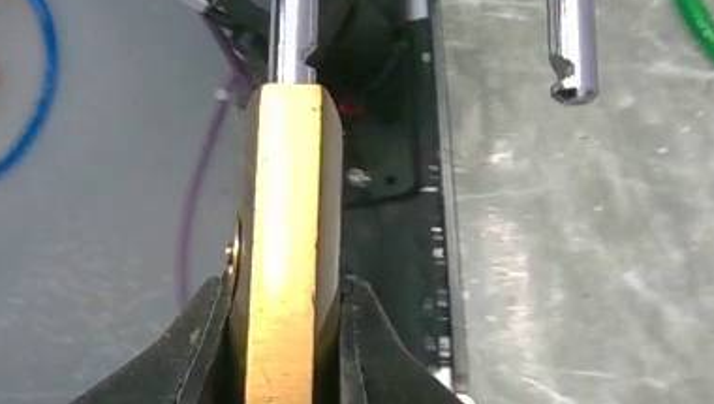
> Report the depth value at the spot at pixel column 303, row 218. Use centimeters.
Somewhere near 10 centimeters.
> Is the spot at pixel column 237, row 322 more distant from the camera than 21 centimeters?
No
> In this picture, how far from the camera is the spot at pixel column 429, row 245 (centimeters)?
Looks like 48 centimeters.
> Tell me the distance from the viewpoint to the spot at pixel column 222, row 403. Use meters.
Its depth is about 0.09 meters.
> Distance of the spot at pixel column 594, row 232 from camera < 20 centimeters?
No
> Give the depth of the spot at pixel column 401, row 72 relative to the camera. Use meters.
Close to 0.51 meters.
